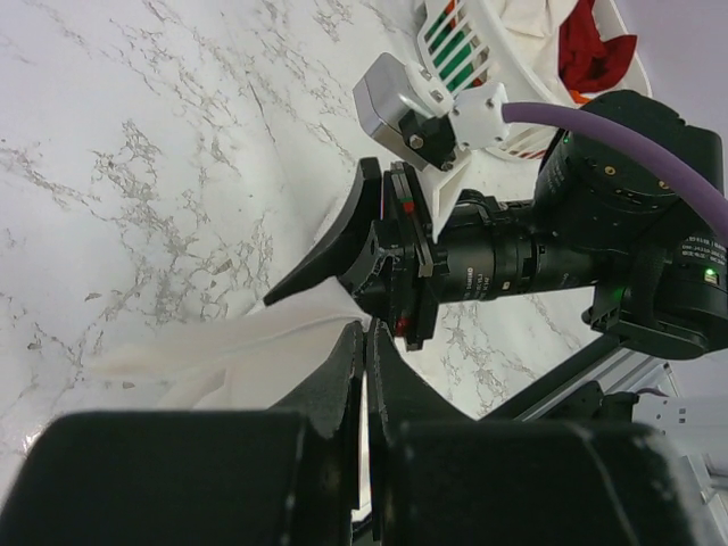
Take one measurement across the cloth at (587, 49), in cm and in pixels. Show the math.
Physical size ≈ 13.5 cm
Endpoints: (561, 26), (621, 79)
Size in pixels = √((621 - 561)² + (79 - 26)²) = 80 px
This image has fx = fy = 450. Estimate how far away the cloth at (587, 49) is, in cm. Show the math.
Distance from the camera = focal length × physical size / size in pixels = 450 × 13.5 / 80 = 75.9 cm
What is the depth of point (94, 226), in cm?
43.8
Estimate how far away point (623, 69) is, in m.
0.721
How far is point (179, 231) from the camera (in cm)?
47.4
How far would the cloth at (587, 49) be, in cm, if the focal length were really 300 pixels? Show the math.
Distance from the camera = focal length × physical size / size in pixels = 300 × 13.5 / 80 = 50.6 cm
